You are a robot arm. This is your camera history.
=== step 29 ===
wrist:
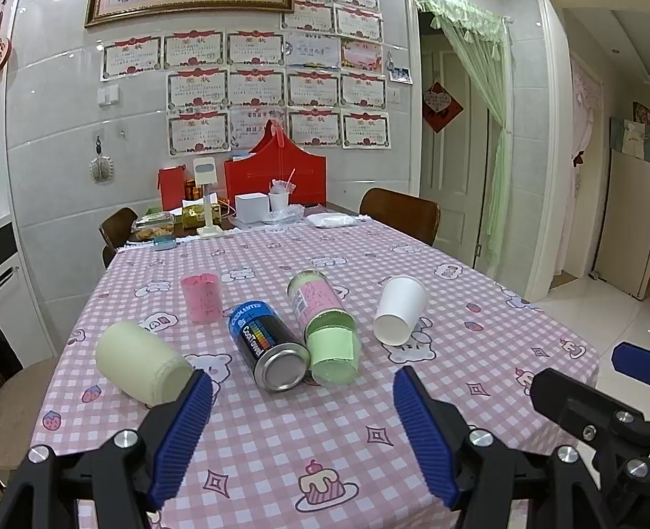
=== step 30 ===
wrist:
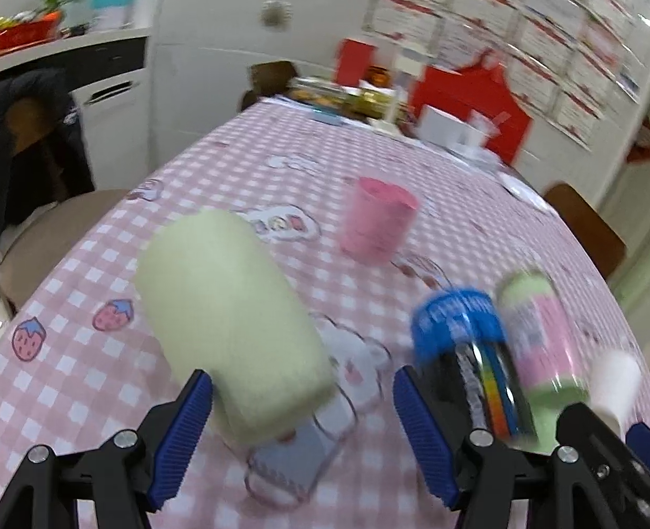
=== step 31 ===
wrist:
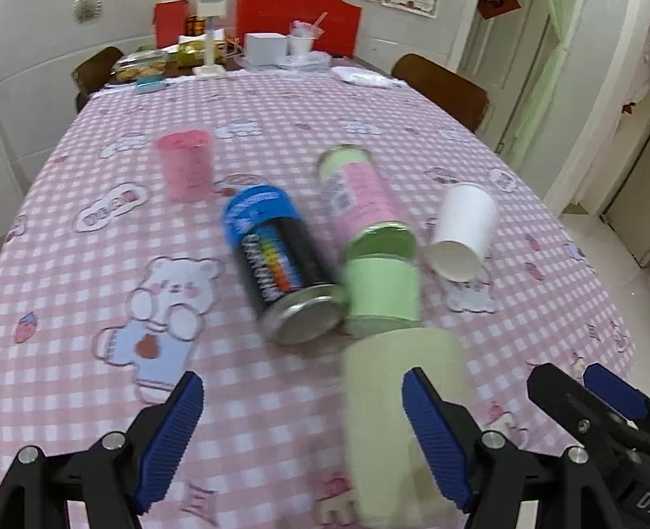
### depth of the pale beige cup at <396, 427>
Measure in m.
0.142 m or so.

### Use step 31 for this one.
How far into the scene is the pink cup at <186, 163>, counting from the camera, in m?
It's 0.284 m away.

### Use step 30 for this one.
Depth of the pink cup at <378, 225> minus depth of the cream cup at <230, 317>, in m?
0.138 m behind.

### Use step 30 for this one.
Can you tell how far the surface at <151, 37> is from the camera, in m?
Somewhere near 0.971 m.

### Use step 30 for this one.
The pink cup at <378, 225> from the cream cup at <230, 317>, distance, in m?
approx 0.170 m

